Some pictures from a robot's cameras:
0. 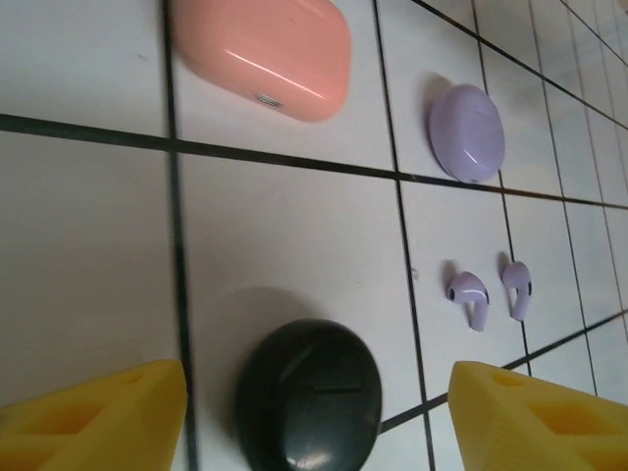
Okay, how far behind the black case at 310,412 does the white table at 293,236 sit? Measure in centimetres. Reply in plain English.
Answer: The front-to-back separation from the black case at 310,412 back to the white table at 293,236 is 2.8 centimeters.
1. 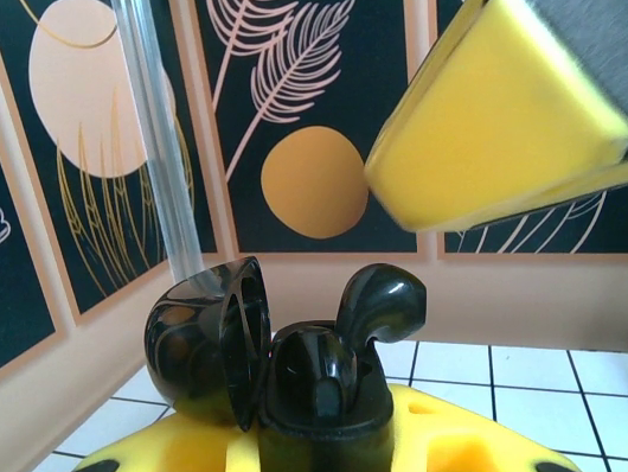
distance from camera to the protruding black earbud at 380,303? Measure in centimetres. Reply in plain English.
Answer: In this image, the depth of the protruding black earbud at 380,303 is roughly 8.7 centimeters.
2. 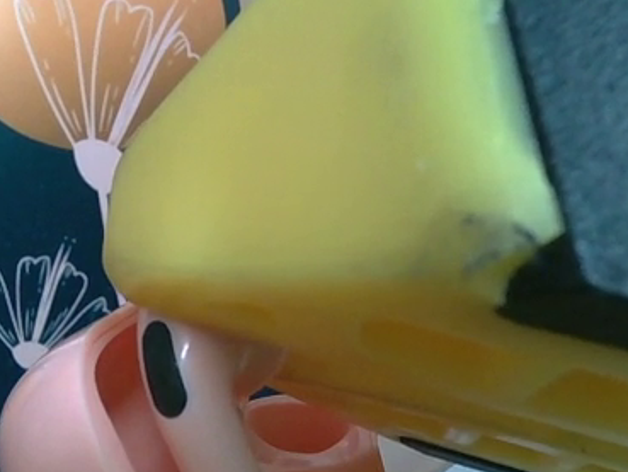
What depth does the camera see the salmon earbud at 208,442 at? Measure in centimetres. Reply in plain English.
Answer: Relative to the camera, the salmon earbud at 208,442 sits at a depth of 5.4 centimeters.
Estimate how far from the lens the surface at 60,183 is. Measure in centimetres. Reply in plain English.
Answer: Along the camera's viewing axis, the surface at 60,183 is 51.7 centimeters out.
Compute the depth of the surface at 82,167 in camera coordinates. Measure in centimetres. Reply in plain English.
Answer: The camera is separated from the surface at 82,167 by 53.0 centimeters.
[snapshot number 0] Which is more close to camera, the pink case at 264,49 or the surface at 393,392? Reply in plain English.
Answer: Comparing how far the pink case at 264,49 and the surface at 393,392 are from the camera, the nearer is the pink case at 264,49.
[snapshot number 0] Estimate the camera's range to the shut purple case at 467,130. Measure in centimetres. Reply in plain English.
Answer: From where the picture was taken, the shut purple case at 467,130 is about 18.4 centimeters away.
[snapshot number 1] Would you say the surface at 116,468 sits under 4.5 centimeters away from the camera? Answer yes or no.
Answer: no
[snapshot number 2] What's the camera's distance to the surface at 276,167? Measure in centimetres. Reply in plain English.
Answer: Measured from the camera, the surface at 276,167 is 4.5 centimeters away.
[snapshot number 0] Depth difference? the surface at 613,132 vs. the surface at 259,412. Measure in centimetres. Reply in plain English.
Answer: Subtracting the depth of the surface at 259,412 from that of the surface at 613,132 gives 32.0 centimeters.
